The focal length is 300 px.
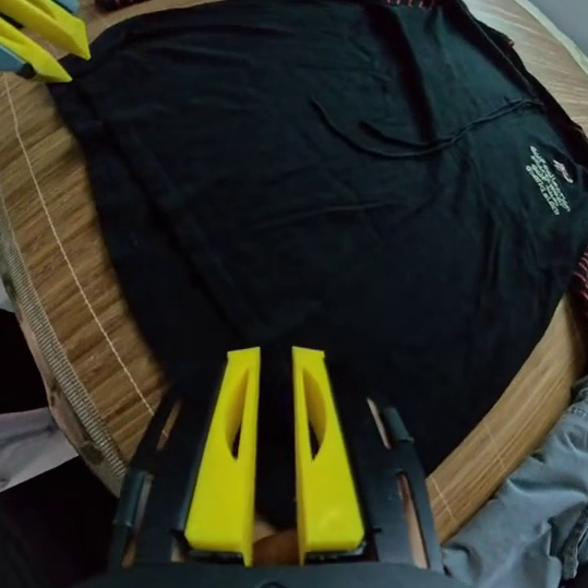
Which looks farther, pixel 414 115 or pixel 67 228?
pixel 414 115

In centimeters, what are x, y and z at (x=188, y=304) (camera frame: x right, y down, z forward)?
(-5.5, 0.4, 15.4)

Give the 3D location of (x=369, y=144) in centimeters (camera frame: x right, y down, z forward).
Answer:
(5.2, -10.7, 20.4)

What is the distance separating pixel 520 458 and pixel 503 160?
25.1cm

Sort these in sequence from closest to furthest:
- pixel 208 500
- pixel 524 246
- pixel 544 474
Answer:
pixel 208 500, pixel 544 474, pixel 524 246

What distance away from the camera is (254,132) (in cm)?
18.9

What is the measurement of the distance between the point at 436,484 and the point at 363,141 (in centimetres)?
23.5

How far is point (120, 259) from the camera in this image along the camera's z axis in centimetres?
15.4

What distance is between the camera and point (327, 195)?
0.610 feet

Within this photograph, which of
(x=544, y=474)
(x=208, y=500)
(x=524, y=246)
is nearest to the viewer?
(x=208, y=500)

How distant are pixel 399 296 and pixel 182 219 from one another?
5.21 inches

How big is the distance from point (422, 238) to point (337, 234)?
0.059 metres

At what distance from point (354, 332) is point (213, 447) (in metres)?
0.112

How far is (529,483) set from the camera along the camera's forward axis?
0.150 m

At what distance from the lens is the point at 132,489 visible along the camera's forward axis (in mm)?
57

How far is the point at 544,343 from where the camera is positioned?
20.1cm

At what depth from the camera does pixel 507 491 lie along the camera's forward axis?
149mm

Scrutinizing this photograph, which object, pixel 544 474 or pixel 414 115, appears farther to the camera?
pixel 414 115

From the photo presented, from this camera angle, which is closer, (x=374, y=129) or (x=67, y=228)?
(x=67, y=228)

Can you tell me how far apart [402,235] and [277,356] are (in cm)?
11.0

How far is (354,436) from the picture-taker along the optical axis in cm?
7.4

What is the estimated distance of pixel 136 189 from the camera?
0.544ft

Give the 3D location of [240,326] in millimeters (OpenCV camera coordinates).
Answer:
(-28, 16, 155)
